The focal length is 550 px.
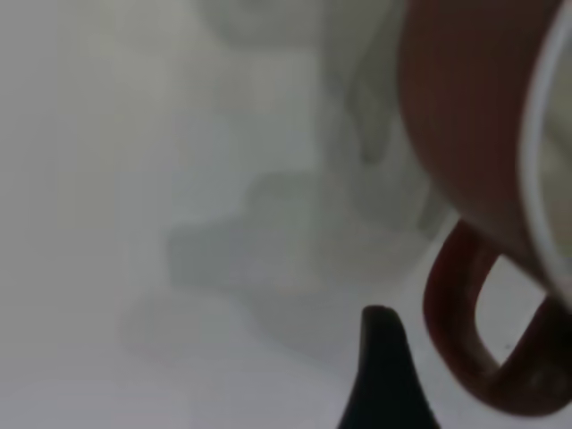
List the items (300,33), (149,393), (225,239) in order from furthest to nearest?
(149,393) → (225,239) → (300,33)

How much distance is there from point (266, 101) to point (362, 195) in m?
0.041

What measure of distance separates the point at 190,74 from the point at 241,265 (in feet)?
0.205

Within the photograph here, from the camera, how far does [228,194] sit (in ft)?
0.563

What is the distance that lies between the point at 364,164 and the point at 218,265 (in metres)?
0.058

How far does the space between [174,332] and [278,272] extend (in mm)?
44

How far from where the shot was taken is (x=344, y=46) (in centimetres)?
15.5

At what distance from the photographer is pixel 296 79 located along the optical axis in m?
0.158

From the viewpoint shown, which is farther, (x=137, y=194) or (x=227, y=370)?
(x=227, y=370)

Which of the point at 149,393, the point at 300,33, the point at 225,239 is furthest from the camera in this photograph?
the point at 149,393

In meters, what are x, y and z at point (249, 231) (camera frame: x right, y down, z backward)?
(-0.014, 0.003, -0.176)

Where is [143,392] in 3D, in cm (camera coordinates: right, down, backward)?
(-5.4, 6.3, -20.1)

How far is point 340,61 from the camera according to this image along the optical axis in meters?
0.156

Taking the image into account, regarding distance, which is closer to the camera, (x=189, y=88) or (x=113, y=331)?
(x=189, y=88)

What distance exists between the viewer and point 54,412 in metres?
0.207

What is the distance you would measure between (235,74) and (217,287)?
70 mm

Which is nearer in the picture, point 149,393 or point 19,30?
point 19,30

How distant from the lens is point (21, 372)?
7.90 inches

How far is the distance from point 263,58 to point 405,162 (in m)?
0.052

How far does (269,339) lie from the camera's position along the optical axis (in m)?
0.190

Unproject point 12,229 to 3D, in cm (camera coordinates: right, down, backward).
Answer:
(-9.1, 0.3, -18.1)

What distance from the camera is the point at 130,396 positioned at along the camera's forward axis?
0.202 m

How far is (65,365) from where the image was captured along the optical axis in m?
0.199
